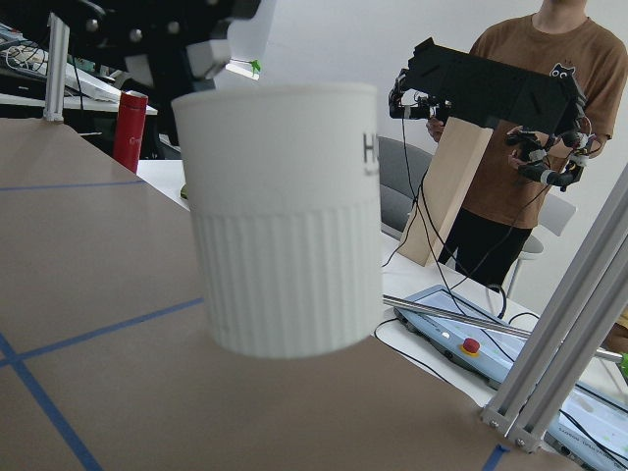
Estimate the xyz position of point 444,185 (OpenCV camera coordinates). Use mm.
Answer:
(342, -127, 1195)

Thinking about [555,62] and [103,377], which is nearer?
[103,377]

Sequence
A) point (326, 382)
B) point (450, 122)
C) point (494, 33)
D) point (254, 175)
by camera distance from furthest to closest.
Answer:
point (494, 33) → point (450, 122) → point (326, 382) → point (254, 175)

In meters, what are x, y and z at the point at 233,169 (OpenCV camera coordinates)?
(-0.029, -0.023, 0.160)

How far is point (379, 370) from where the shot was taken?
0.60 meters

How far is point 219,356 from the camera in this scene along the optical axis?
0.53 m

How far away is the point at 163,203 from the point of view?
0.89 m

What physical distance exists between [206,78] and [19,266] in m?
0.51

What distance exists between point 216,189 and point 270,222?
0.077 feet

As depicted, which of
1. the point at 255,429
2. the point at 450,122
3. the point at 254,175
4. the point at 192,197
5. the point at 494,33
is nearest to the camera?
the point at 254,175

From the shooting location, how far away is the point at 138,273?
64.5 centimetres

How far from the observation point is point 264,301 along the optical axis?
170 mm

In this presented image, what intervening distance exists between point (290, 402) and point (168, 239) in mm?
382

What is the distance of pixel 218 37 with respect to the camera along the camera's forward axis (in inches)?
8.11

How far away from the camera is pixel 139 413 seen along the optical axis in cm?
43.0

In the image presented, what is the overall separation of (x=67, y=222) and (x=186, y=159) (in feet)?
2.10

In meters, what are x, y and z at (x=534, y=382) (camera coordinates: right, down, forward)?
(0.247, 0.167, 0.511)

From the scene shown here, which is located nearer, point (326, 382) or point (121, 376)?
point (121, 376)

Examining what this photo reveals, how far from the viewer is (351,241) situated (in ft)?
0.56

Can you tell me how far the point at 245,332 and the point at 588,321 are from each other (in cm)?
43.2

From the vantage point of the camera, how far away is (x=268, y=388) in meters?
0.51

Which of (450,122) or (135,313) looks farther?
(450,122)

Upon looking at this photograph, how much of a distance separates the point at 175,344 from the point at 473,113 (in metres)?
0.91
